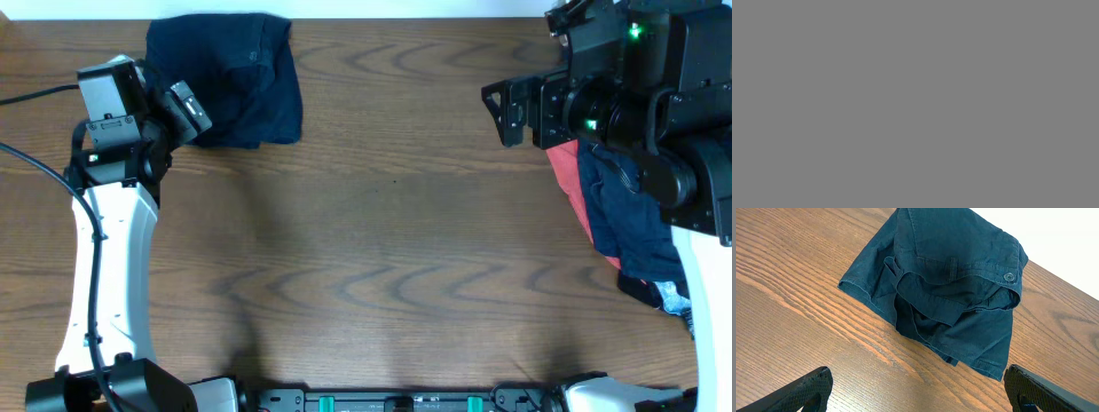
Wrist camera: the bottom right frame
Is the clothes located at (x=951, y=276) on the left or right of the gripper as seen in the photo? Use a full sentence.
To line up with the clothes located at (x=951, y=276), the gripper must shift right.
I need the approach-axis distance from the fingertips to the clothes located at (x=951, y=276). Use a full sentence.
Along the gripper's pointing direction, the clothes located at (x=951, y=276) lies ahead of the fingertips by 9.4 in.
